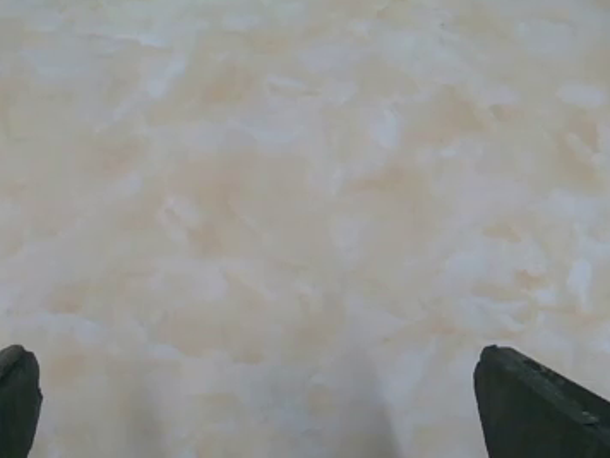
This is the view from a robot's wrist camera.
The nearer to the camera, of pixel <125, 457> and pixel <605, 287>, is pixel <125, 457>.
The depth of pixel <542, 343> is 9 inches.
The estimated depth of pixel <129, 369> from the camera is 8 inches.
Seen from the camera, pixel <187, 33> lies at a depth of 11 inches.
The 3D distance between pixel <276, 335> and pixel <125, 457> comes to 2 inches.
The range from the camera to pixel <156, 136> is 10 inches.
